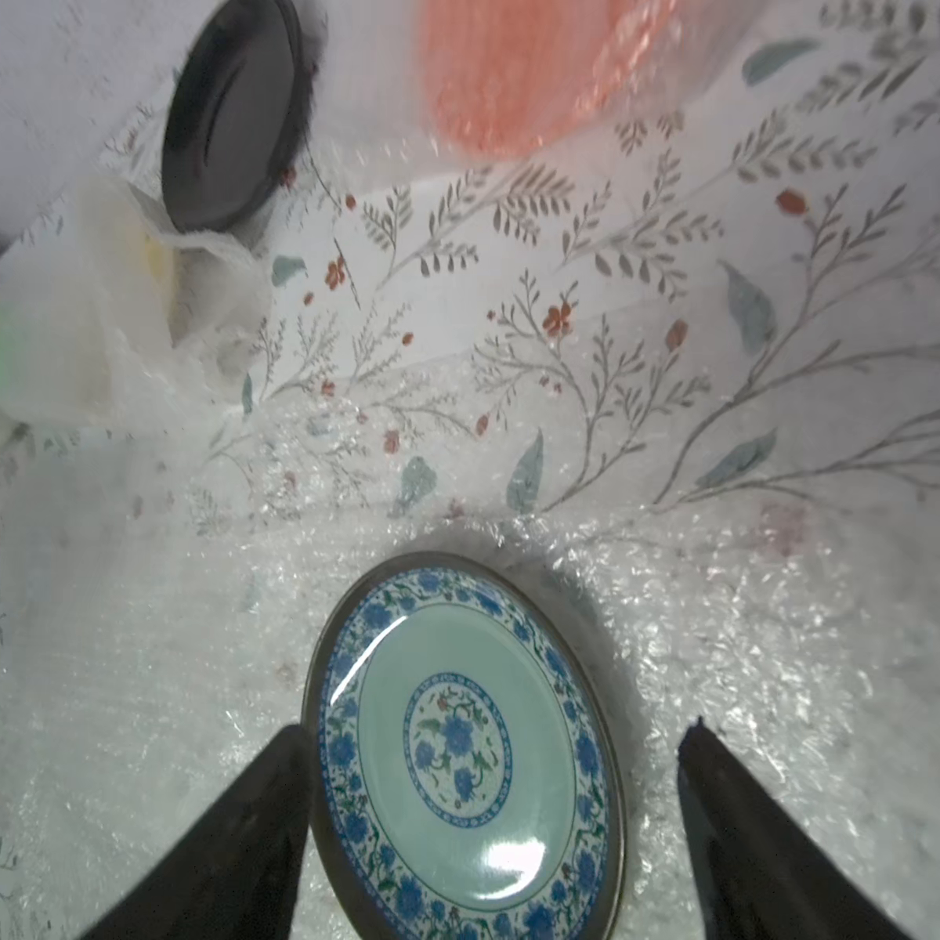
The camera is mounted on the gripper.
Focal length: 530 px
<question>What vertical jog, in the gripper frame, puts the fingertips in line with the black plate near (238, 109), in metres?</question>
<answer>The up/down offset of the black plate near (238, 109) from the tool axis, in the gripper's own frame, is 0.130 m up.</answer>
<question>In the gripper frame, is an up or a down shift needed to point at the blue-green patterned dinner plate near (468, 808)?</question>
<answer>For pointing at the blue-green patterned dinner plate near (468, 808), the required vertical shift in the gripper frame is down.</answer>
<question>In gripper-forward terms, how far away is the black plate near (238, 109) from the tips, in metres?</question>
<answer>Along the tool axis, the black plate near (238, 109) sits beyond the tool tip by 0.360 m.</answer>
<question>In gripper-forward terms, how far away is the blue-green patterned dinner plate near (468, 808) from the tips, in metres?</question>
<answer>Along the tool axis, the blue-green patterned dinner plate near (468, 808) sits beyond the tool tip by 0.072 m.</answer>
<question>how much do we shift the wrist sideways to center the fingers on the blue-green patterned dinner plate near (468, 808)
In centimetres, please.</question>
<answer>Taken left-right from the claw, the blue-green patterned dinner plate near (468, 808) is located 1.2 cm to the left.</answer>
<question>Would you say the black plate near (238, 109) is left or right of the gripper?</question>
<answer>The black plate near (238, 109) is positioned to the gripper's left.</answer>
